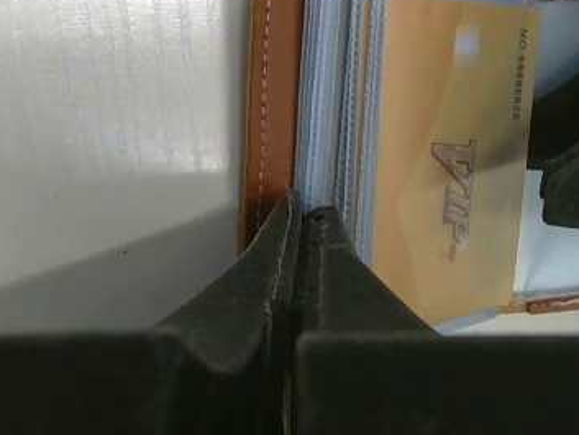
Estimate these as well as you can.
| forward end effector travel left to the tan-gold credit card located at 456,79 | 3.4 cm |
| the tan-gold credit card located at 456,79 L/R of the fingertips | right |
